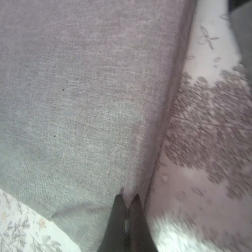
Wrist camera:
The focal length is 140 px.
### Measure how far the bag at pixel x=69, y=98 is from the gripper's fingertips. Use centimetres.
About 8.6 centimetres.

